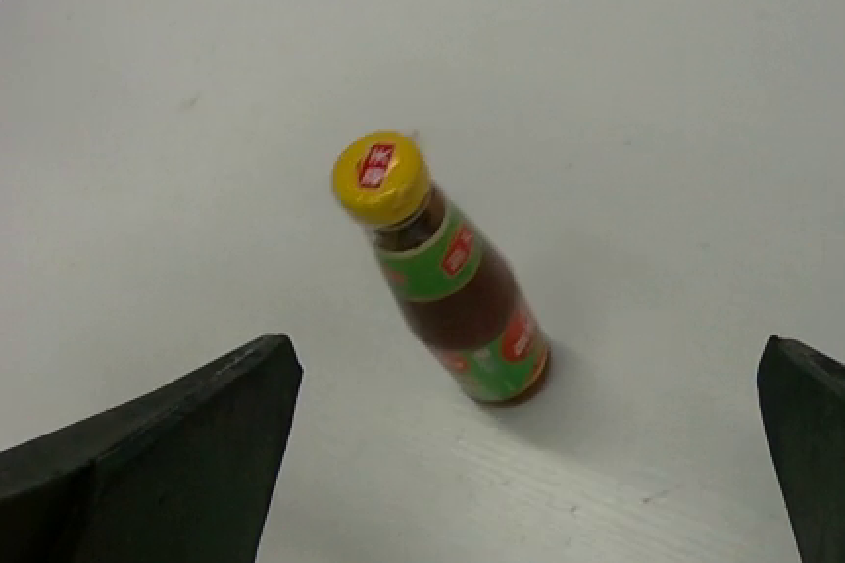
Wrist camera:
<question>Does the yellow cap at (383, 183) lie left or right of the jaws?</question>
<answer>Easy: left.</answer>
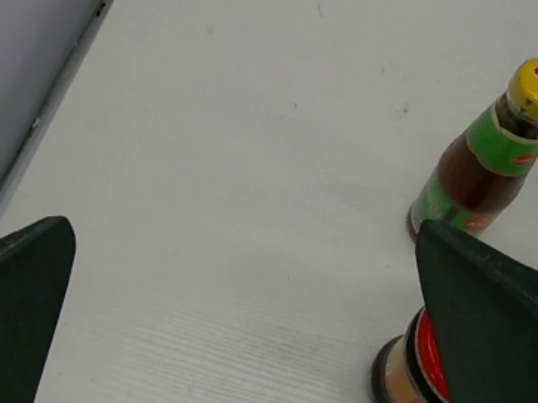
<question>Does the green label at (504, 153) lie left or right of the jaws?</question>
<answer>Easy: right.</answer>
